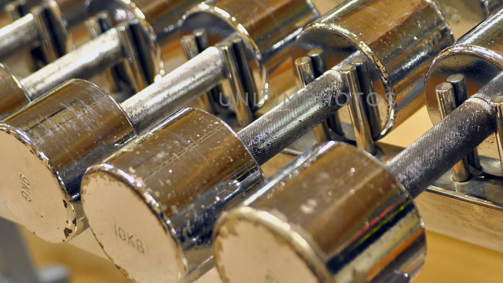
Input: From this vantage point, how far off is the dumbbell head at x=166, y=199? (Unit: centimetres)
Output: 79.7
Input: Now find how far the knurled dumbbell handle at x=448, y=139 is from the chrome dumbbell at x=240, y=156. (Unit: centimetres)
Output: 13.8
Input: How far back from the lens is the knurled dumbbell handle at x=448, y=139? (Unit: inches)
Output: 33.4
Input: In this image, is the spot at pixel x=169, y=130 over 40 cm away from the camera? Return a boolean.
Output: true
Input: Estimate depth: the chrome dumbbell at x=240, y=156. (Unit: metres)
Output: 0.837
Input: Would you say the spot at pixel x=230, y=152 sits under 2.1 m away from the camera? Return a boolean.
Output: true
